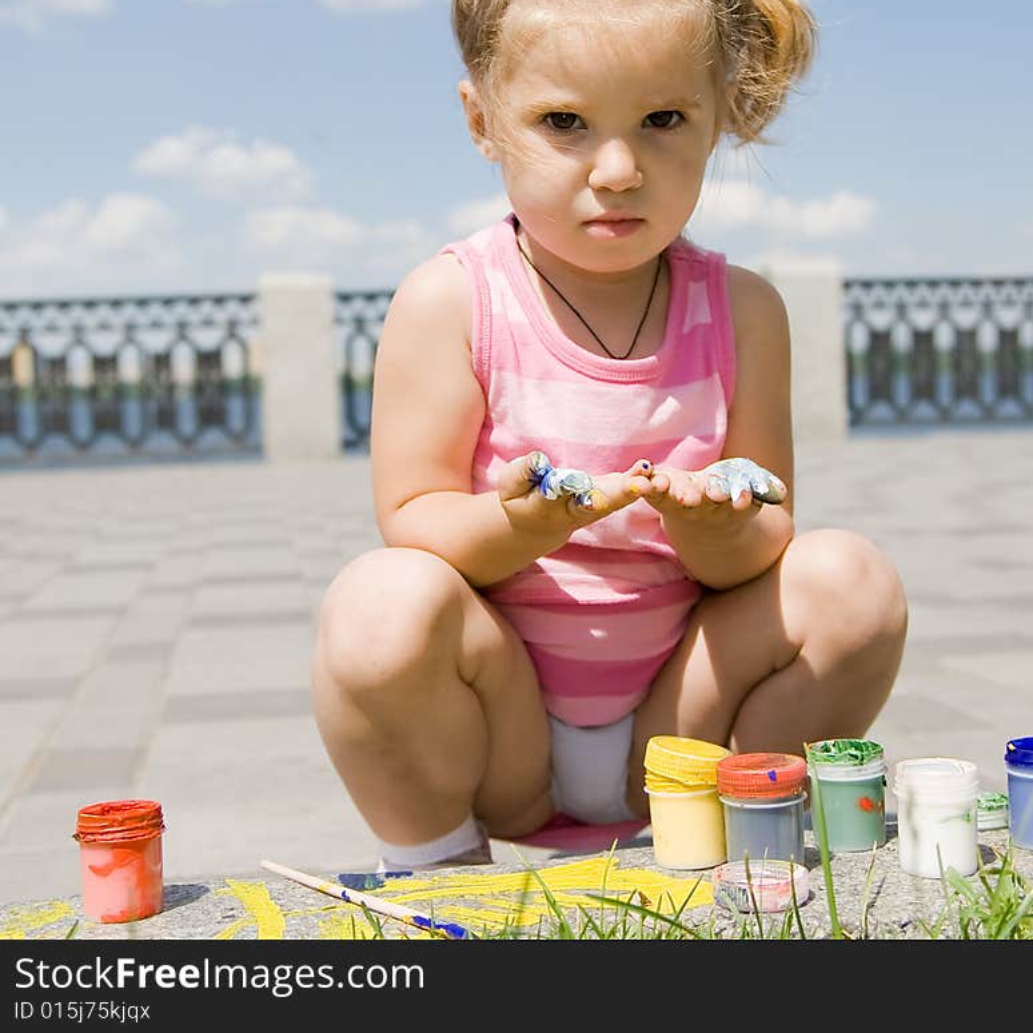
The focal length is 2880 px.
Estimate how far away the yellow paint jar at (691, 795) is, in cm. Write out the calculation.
Edges: (687, 737), (683, 871)
Actual span across the line of sight: about 6.0 cm
Span in pixels = sqrt((687 - 683)^2 + (871 - 737)^2) = 134 px
Distance = focal length * actual span / span in pixels = 2880 * 6.0 / 134 = 129.0 cm
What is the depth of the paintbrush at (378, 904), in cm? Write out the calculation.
Edges: (261, 863), (470, 939)
Actual span across the line of sight: about 9.4 cm
Span in pixels = sqrt((470 - 261)^2 + (939 - 863)^2) = 222 px
Distance = focal length * actual span / span in pixels = 2880 * 9.4 / 222 = 121.9 cm
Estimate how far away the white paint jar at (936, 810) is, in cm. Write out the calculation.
Edges: (936, 757), (936, 879)
Actual span across the line of sight: about 5.3 cm
Span in pixels = 879 - 757 = 122 px
Distance = focal length * actual span / span in pixels = 2880 * 5.3 / 122 = 125.1 cm
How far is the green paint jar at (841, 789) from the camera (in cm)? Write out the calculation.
Edges: (844, 738), (844, 854)
Actual span across the line of sight: about 5.2 cm
Span in pixels = 854 - 738 = 116 px
Distance = focal length * actual span / span in pixels = 2880 * 5.2 / 116 = 129.1 cm
